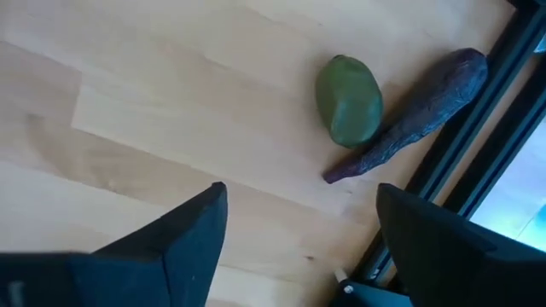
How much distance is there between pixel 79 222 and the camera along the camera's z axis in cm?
25.3

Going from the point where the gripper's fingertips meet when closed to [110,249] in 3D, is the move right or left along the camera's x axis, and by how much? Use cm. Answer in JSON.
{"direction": "left", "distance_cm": 4.5}

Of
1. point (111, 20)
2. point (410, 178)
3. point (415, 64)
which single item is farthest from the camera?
point (410, 178)

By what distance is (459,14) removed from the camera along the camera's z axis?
0.238m

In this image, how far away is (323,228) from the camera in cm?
29.4

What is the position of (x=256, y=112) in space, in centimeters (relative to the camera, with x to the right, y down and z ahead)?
(-1.3, -3.5, 24.2)

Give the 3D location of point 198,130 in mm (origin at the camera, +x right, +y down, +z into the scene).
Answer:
(-63, -19, 241)

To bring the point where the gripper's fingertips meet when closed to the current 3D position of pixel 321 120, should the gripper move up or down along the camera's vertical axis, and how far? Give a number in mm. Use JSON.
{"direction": "up", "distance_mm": 48}

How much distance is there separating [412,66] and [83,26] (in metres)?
0.271

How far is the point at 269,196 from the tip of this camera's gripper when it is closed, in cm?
16.5

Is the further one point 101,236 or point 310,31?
point 101,236

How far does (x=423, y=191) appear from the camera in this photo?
10.83 inches

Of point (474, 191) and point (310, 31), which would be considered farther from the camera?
point (474, 191)

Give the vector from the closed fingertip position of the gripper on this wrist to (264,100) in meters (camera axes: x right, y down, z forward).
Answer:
(-0.016, -0.064, 0.130)

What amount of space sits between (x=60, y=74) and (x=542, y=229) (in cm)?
53.7

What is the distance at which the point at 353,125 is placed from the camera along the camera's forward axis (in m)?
0.214

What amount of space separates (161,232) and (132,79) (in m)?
0.192

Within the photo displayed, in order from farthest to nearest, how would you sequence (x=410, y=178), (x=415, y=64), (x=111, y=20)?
(x=410, y=178) → (x=415, y=64) → (x=111, y=20)

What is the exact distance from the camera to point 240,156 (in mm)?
253

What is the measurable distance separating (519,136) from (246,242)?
29.1 cm

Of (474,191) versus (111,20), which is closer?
(111,20)

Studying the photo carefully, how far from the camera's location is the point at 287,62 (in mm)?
231

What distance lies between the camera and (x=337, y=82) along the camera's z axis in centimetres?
20.6

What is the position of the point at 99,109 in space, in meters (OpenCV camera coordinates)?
(-0.140, -0.035, 0.224)

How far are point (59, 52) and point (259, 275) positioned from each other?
10.83 inches

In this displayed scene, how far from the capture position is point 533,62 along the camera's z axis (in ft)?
0.833

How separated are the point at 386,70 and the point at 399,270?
20.5 cm
